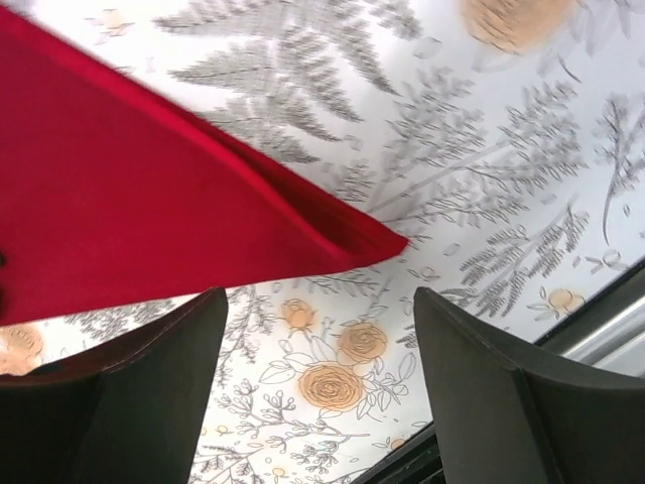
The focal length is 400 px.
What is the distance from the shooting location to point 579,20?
144mm

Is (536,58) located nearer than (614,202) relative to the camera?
Yes

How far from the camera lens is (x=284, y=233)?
0.639 ft

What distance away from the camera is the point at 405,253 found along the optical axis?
0.641 ft

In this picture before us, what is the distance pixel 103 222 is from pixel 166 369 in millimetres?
141

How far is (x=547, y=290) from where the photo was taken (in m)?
0.195

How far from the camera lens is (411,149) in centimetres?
17.2

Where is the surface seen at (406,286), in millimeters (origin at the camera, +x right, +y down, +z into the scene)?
(43, 21, 203)

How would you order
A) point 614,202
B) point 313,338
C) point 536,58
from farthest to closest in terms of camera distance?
point 313,338
point 614,202
point 536,58

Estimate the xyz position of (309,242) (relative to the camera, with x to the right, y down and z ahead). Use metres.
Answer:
(-0.006, -0.002, 0.195)

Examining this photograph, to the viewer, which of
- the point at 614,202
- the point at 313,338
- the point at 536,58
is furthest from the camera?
the point at 313,338

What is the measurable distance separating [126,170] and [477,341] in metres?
0.173

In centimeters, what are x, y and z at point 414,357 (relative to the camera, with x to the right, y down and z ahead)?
(5.2, 6.3, 22.4)

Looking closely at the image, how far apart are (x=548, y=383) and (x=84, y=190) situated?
0.213 meters

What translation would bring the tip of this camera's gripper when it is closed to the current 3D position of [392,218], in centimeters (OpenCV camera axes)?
(3.4, -3.2, 3.8)

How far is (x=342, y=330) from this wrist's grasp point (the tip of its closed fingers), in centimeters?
7.8

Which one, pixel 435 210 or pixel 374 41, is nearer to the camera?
pixel 374 41

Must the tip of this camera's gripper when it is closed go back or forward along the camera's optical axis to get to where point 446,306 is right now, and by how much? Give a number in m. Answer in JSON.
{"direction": "back", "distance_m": 0.028}

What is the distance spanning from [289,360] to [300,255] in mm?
73

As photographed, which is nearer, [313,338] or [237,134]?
[237,134]

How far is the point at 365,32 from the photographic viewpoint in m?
0.154

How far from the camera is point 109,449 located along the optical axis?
0.230ft

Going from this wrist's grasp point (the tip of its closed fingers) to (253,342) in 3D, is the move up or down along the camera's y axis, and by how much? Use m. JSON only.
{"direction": "down", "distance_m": 0.037}

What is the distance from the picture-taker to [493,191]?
0.577 feet

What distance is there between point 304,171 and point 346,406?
15.2 centimetres

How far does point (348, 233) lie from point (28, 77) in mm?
161

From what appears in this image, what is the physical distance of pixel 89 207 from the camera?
0.202 metres
